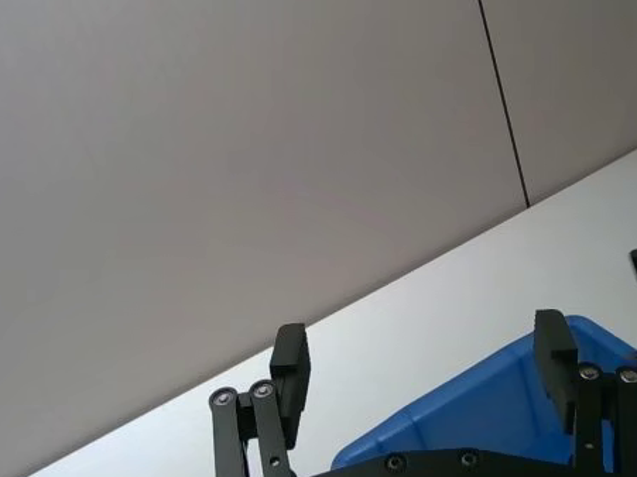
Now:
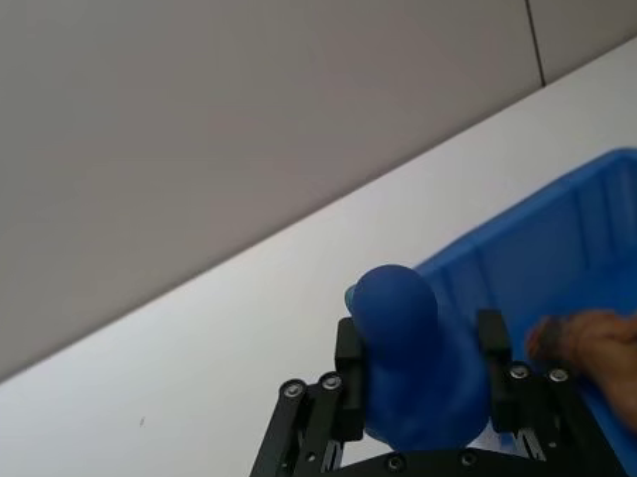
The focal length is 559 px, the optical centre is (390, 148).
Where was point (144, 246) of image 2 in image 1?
[118, 371]
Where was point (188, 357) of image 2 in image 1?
out of view
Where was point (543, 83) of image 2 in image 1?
[527, 204]
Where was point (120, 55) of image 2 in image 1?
[106, 190]
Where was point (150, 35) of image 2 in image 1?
[135, 171]
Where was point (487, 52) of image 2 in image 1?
[470, 176]
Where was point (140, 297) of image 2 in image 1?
[111, 422]
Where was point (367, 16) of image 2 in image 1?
[349, 146]
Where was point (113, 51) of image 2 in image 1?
[99, 187]
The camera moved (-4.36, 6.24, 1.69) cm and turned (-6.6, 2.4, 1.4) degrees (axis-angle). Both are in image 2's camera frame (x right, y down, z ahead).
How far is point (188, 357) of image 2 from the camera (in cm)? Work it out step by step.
Match in image 1: out of view, so can't triangulate
Estimated depth ≈ 40.6 cm
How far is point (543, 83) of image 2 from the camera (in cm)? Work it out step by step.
Match in image 1: (527, 204)
Lens distortion: small
Corrected for the turn = (527, 204) rotated by (6.6, -2.4, -1.4) degrees = (502, 136)
Disparity in y = 136 - 83 = 53 px
Pixels from centre = 136 - 148 = -12 px
Depth = (focal length × move down - pixels from centre × move ahead) / disparity = (559 × 6.24 - (-12) × 1.69) / 53 = (3488.16 - (-20.28)) / 53 = 3508.44 / 53 = 66.2 cm
